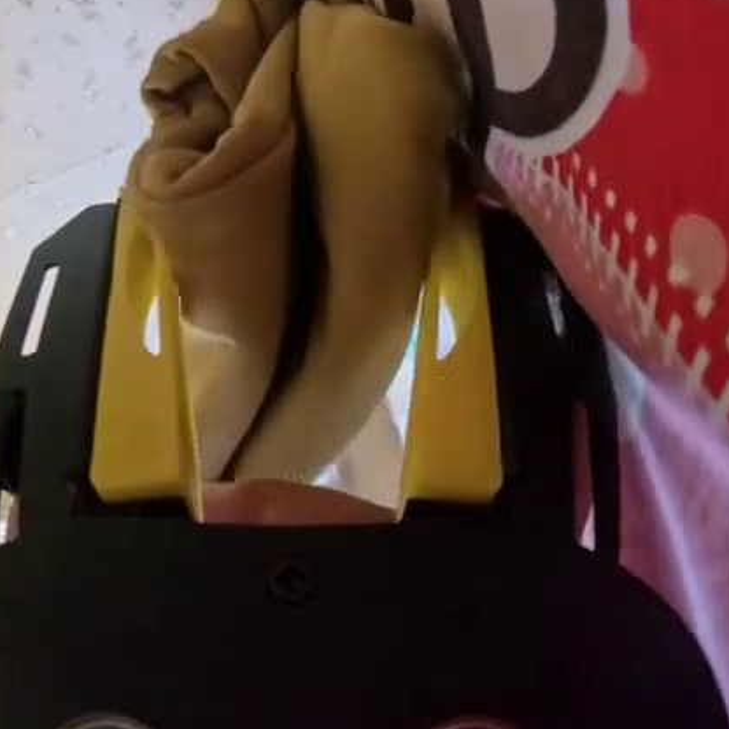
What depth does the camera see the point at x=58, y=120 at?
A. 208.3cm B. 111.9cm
B
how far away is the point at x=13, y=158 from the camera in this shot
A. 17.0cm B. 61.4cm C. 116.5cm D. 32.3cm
C
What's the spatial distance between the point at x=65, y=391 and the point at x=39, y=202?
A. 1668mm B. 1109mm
A
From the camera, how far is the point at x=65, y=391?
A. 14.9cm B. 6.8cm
B
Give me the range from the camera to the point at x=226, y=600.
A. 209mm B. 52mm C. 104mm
B
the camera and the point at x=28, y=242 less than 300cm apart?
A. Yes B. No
A
